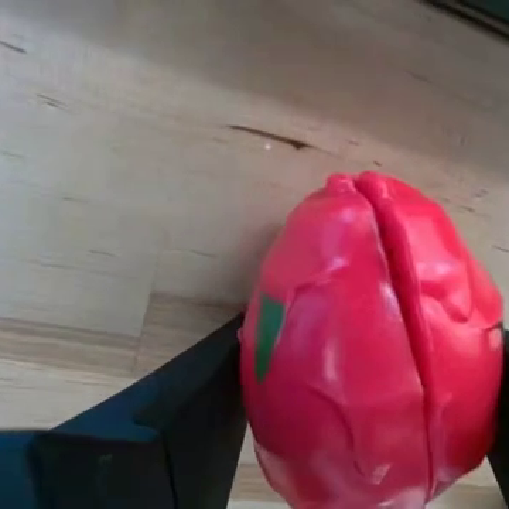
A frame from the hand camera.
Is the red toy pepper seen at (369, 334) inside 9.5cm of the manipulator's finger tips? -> Yes
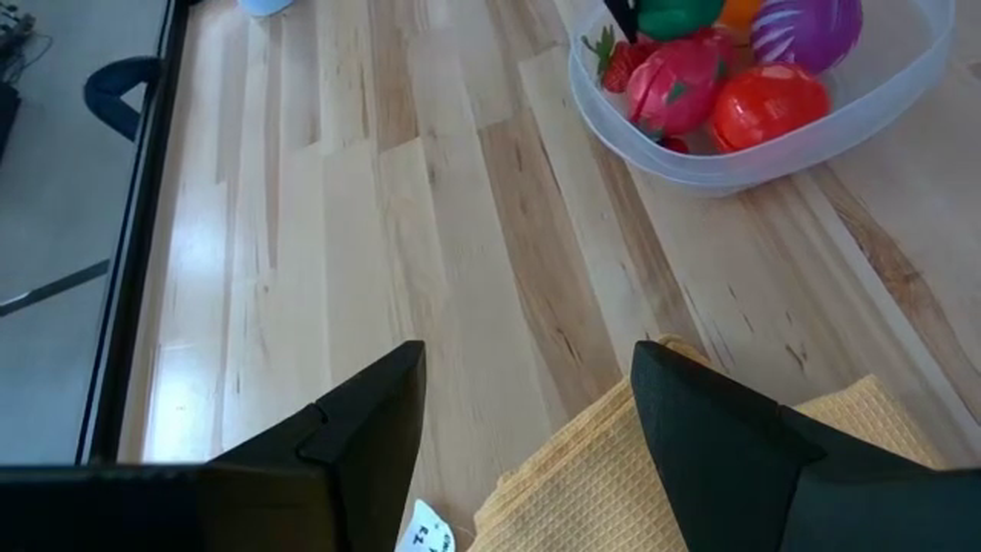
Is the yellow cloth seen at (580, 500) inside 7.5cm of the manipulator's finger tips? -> No
